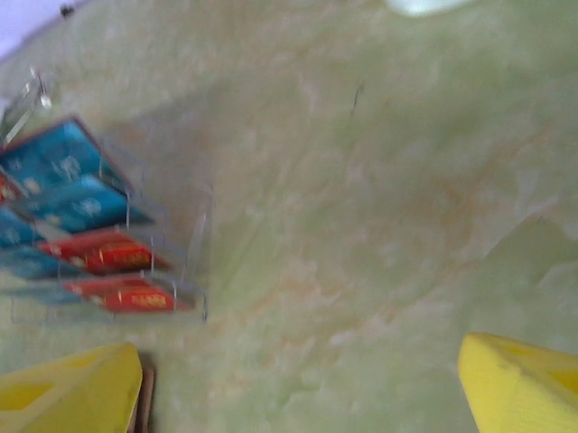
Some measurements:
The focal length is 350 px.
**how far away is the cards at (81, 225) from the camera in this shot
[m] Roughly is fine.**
approximately 0.25m

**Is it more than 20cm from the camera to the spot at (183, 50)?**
yes

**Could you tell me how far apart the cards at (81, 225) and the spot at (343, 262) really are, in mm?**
approximately 183mm

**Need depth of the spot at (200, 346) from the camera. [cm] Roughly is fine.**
approximately 25cm

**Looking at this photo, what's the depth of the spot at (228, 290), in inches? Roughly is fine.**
approximately 10in

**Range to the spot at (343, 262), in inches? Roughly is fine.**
approximately 9in

